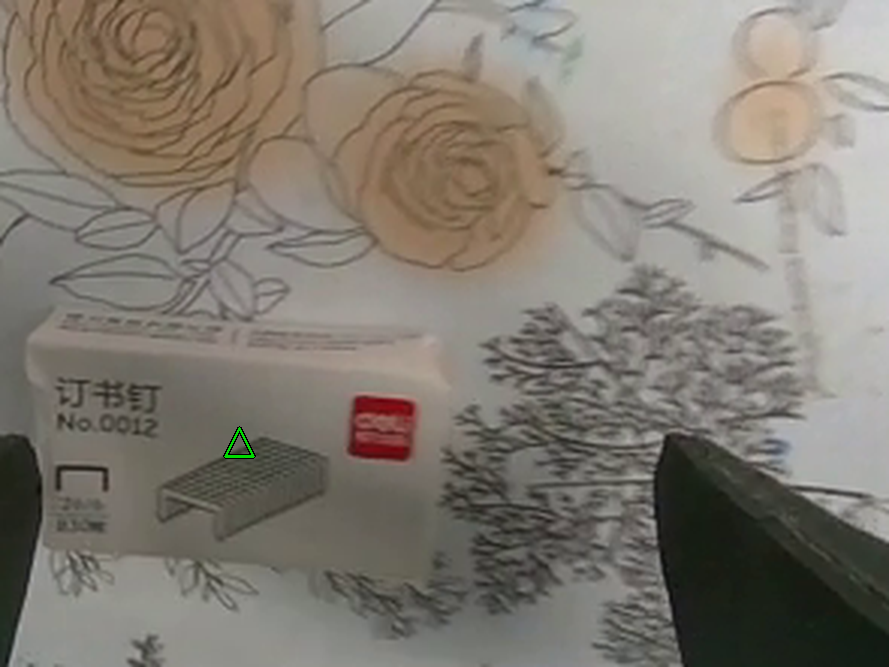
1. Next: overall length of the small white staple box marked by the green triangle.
53 mm
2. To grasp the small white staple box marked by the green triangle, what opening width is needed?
32 mm
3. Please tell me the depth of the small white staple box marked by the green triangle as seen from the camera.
155 mm
